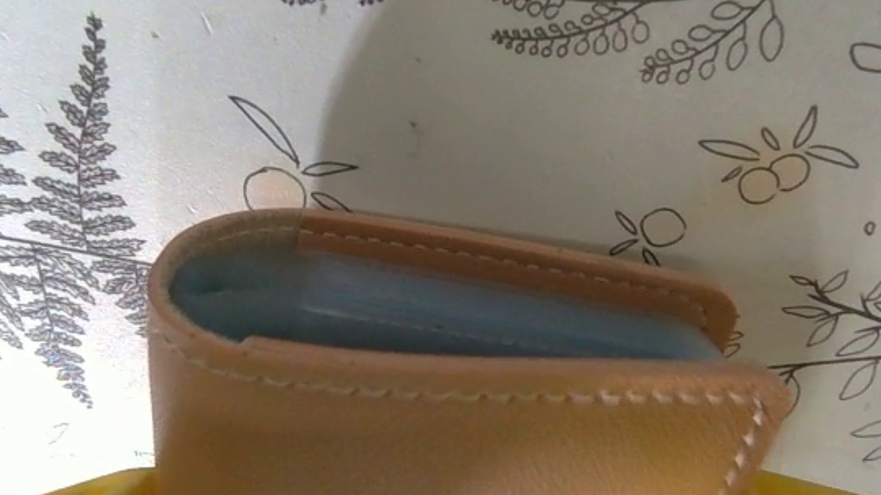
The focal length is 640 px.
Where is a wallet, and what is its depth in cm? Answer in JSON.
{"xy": [437, 433], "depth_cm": 6.6}
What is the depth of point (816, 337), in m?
0.09
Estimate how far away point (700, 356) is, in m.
0.07
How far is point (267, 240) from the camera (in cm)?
8.3
